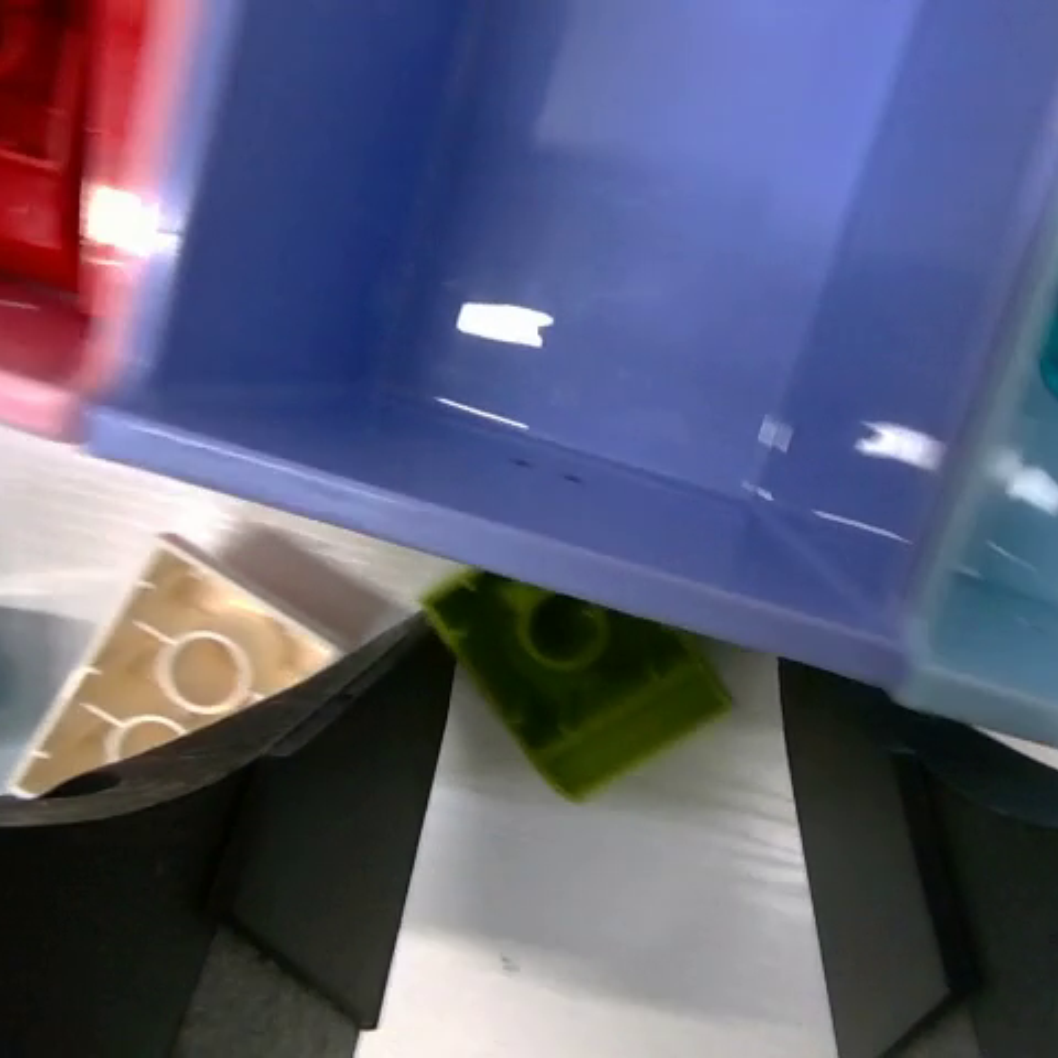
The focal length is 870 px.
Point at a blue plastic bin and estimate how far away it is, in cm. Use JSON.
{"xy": [618, 303], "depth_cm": 14.2}
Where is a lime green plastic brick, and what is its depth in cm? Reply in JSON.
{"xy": [594, 688], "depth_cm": 14.0}
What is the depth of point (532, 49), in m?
0.134
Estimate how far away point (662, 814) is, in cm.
15.9
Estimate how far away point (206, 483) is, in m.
0.073
